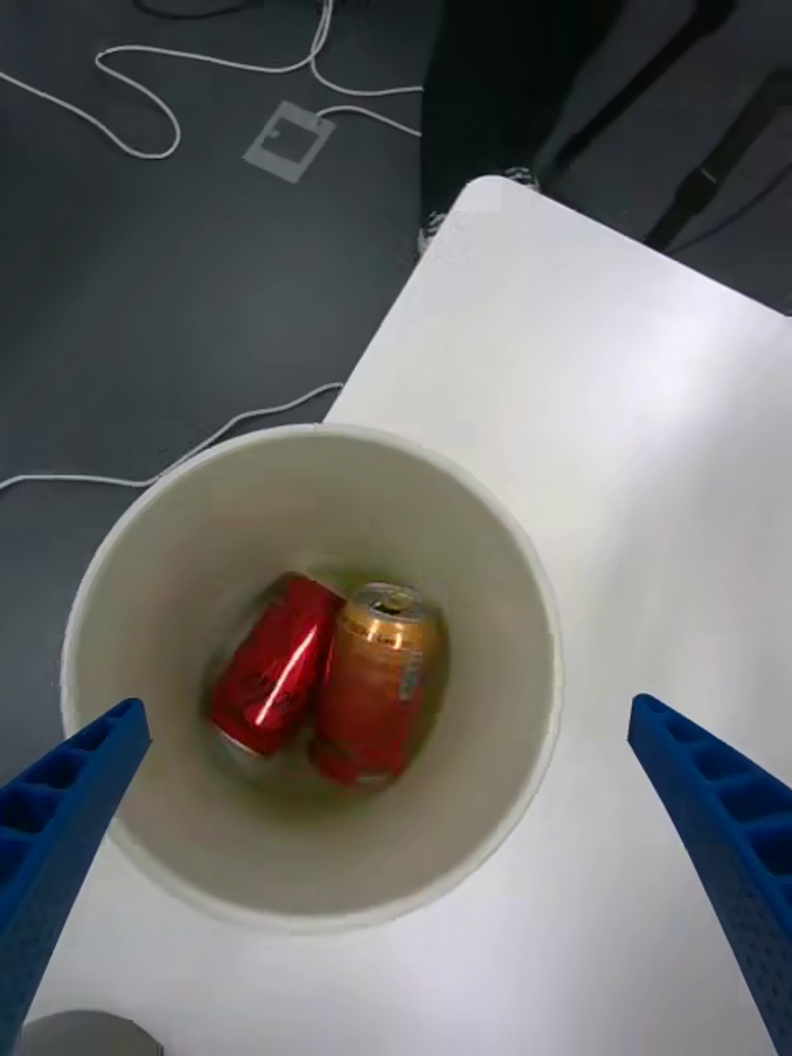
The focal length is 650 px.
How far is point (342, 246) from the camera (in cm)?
156.1
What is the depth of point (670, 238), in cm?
105.6
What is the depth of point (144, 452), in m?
1.330
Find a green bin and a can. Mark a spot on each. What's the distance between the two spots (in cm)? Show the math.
Green bin: at (314, 675), depth ≈ 42.2 cm
Can: at (375, 680), depth ≈ 38.9 cm
Gap across the image ≈ 4.1 cm
Depth gap = 42.2 - 38.9 = 3.3 cm
Distance = √(gap across the image² + depth gap²) = √(4.1² + 3.3²) = 5.3 cm
